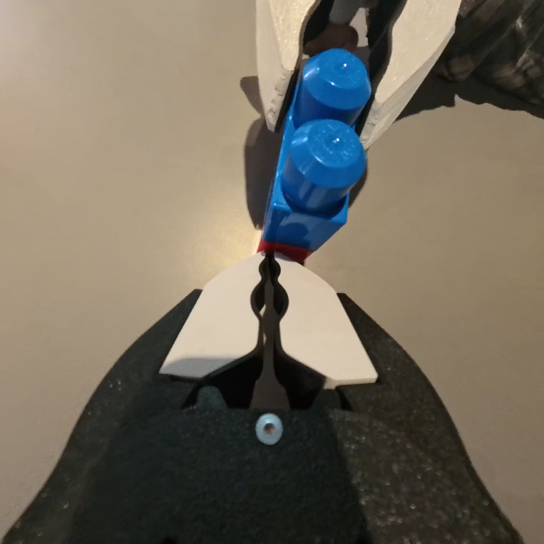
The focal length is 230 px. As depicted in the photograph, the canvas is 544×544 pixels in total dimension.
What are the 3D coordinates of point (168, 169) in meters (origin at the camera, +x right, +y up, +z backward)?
(-0.075, 0.075, -0.166)

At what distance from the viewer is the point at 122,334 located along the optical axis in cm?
13.9

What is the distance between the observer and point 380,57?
0.10 metres

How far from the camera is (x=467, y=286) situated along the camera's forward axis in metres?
0.18

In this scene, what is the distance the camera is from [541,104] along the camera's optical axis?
0.791 feet

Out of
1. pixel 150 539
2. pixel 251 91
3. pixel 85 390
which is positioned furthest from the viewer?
pixel 251 91

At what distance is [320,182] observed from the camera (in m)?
0.07

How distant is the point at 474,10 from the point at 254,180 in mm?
209

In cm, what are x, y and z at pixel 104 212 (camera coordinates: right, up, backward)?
(-11.2, 4.0, -15.3)

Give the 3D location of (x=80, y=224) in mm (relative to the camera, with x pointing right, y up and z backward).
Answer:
(-125, 31, -149)

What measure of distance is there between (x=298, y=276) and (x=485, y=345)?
17.1 centimetres

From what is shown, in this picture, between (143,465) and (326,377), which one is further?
(326,377)

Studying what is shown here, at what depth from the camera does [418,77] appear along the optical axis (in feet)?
0.31

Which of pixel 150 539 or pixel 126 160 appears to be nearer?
pixel 150 539

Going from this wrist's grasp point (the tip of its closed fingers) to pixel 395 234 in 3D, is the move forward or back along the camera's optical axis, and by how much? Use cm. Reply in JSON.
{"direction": "forward", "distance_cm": 3.8}

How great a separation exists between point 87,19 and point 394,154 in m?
0.28

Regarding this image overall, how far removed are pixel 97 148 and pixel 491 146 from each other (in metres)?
0.34

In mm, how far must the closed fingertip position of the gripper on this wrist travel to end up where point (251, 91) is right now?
150

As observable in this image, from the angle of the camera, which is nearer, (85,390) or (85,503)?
(85,503)

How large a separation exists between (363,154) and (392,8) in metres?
0.08

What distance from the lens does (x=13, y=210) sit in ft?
0.47

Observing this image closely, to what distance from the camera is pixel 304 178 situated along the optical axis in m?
0.07

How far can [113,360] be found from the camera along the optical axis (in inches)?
5.31

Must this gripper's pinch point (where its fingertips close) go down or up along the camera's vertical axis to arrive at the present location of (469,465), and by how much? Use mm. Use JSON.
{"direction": "down", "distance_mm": 51}

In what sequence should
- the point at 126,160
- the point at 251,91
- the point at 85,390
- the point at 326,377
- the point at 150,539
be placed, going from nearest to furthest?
1. the point at 150,539
2. the point at 326,377
3. the point at 85,390
4. the point at 126,160
5. the point at 251,91

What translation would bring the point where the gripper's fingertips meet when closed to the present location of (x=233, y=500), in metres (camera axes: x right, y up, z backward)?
(-0.006, -0.050, 0.104)
